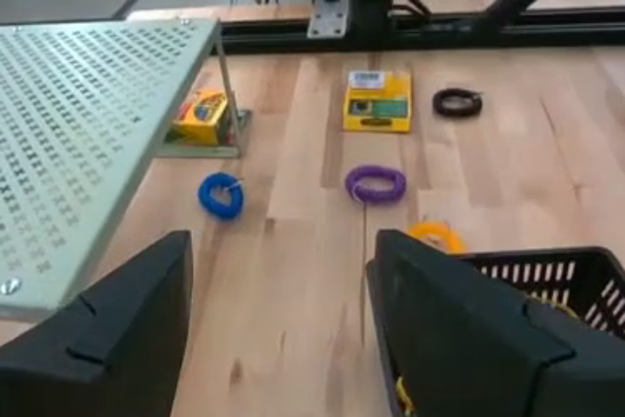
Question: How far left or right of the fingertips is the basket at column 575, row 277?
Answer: 0.212 m to the right

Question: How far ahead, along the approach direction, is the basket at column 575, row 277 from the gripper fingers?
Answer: Approximately 0.209 m

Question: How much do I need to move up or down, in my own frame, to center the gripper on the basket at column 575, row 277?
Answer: 0.141 m down

